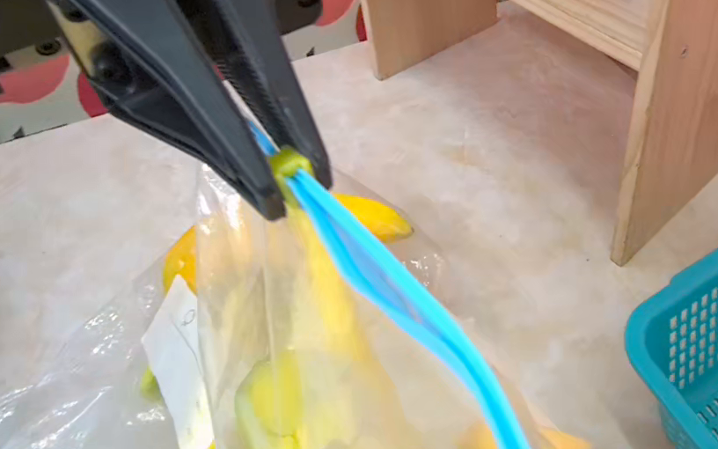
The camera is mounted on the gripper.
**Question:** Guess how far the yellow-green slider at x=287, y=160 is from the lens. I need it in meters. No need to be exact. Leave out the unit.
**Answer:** 0.14

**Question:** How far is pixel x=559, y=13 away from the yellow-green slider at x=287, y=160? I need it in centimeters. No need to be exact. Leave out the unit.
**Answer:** 36

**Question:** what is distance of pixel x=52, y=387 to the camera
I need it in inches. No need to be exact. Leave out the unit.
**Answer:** 22

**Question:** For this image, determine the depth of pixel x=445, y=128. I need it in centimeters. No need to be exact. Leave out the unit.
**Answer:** 69

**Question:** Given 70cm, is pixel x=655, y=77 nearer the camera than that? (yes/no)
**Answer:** yes

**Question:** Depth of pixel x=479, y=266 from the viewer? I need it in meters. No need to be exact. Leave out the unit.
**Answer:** 0.55

